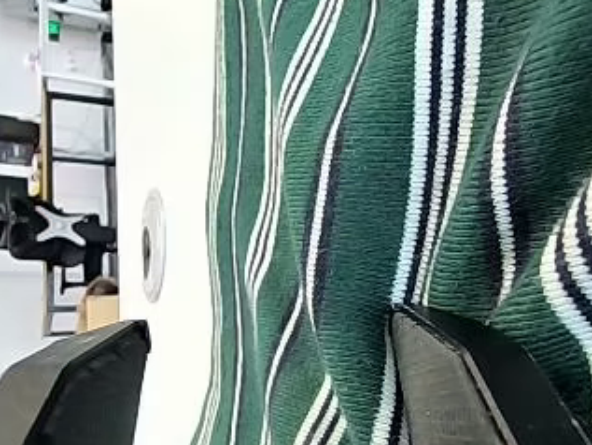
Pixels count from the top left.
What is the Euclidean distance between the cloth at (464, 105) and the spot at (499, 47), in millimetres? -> 10mm
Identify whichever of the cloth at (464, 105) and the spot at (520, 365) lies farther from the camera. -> That would be the cloth at (464, 105).
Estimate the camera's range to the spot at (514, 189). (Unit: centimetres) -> 8.8cm from the camera.
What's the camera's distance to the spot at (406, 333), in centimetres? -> Approximately 9.3cm.
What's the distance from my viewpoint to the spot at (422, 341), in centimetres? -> I'd estimate 8.5cm.
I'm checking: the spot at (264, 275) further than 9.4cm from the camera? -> Yep
